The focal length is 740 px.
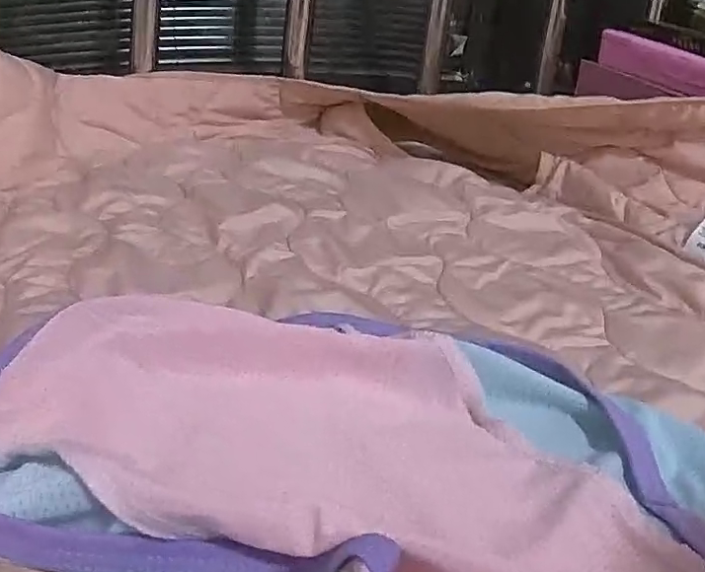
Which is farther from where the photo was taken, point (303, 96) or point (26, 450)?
point (303, 96)

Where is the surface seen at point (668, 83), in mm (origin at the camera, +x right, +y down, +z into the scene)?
(289, -199, 629)

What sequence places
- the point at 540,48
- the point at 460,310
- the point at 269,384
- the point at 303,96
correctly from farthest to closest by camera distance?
the point at 540,48 → the point at 303,96 → the point at 460,310 → the point at 269,384

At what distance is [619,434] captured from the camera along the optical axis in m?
0.248

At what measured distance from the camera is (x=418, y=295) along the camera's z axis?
1.187 feet

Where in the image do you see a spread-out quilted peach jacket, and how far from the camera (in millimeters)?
(374, 214), 459 millimeters

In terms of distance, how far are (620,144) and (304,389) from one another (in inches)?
15.76

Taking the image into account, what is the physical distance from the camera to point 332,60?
75.2 centimetres

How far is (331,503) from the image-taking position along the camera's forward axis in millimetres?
206

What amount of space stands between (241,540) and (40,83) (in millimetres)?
444

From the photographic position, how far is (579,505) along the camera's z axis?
218 millimetres

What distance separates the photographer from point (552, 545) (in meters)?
0.202

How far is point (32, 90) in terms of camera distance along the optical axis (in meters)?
0.499

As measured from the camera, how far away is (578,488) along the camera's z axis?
0.735 ft

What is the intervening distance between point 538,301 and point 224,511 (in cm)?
23.0

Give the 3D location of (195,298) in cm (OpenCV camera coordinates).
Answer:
(-7.2, 0.5, 33.3)

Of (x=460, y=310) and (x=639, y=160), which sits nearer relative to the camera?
(x=460, y=310)

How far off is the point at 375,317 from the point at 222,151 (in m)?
0.255
